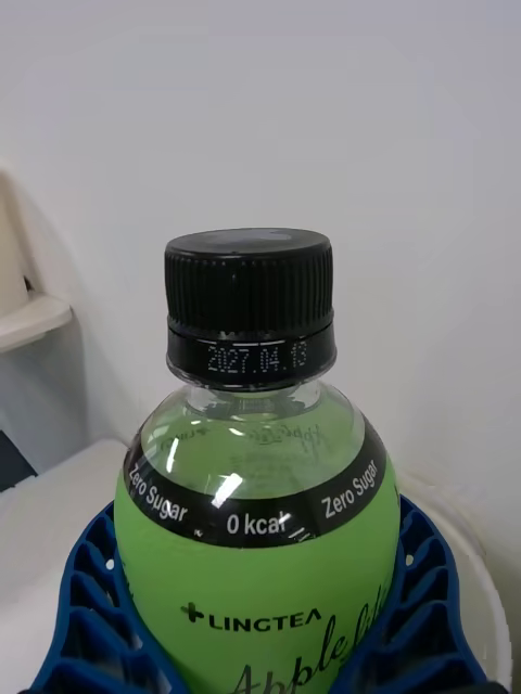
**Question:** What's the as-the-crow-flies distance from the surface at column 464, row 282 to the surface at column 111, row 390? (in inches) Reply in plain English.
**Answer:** The surface at column 464, row 282 and the surface at column 111, row 390 are 22.9 inches apart.

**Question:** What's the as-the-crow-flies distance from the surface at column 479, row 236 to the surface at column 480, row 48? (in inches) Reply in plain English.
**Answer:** The surface at column 479, row 236 and the surface at column 480, row 48 are 3.2 inches apart.

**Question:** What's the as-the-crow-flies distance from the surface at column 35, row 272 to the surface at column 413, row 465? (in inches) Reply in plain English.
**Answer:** The surface at column 35, row 272 and the surface at column 413, row 465 are 25.2 inches apart.

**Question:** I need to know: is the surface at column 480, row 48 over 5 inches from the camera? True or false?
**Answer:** true

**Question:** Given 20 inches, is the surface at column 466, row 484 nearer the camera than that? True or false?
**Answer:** true

